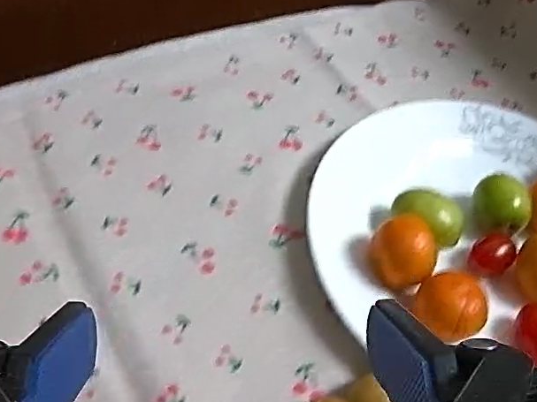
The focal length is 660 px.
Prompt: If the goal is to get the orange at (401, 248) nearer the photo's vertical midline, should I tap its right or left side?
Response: right

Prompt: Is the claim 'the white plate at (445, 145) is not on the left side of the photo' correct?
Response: yes

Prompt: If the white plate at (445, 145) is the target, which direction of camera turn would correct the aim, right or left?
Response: right

